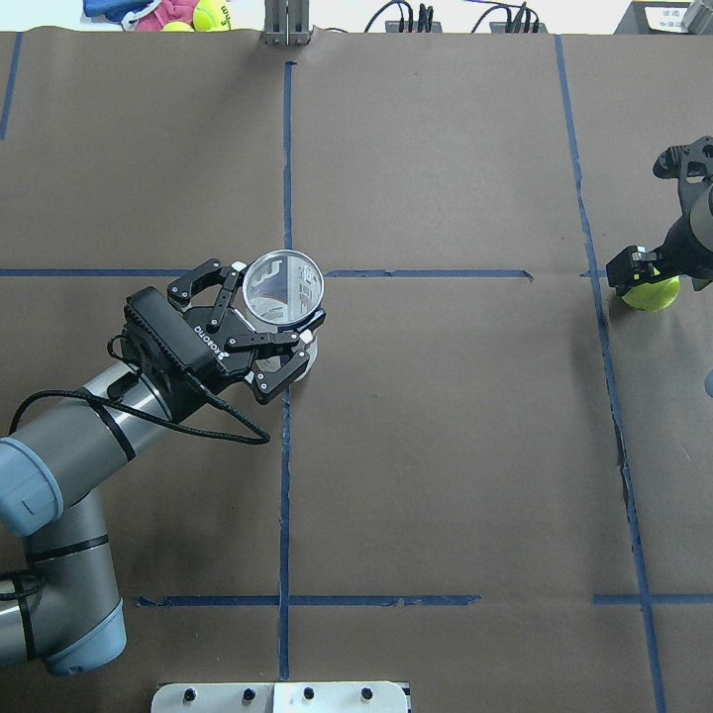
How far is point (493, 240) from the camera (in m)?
0.92
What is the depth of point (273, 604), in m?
0.75
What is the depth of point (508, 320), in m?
0.88
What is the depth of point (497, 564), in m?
0.77
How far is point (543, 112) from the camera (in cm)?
98.9
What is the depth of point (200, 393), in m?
0.60
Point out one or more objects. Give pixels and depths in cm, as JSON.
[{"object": "yellow tennis ball", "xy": [654, 296], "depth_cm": 83.4}, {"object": "white tennis ball can", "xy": [281, 287], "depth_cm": 74.2}, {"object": "yellow ball among toys", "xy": [209, 16], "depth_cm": 111.3}, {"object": "aluminium frame post", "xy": [285, 21], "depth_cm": 99.0}, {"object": "pink and blue toy pile", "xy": [134, 16], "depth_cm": 116.3}]
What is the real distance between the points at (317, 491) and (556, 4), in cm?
96.5
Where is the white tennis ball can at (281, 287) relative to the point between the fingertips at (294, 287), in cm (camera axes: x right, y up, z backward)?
-1.5, 0.6, -6.5
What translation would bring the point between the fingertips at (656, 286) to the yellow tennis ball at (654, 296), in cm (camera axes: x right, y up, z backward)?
-1.0, -1.3, 1.5
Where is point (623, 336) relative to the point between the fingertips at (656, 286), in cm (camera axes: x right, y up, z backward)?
-3.2, -6.0, -1.8
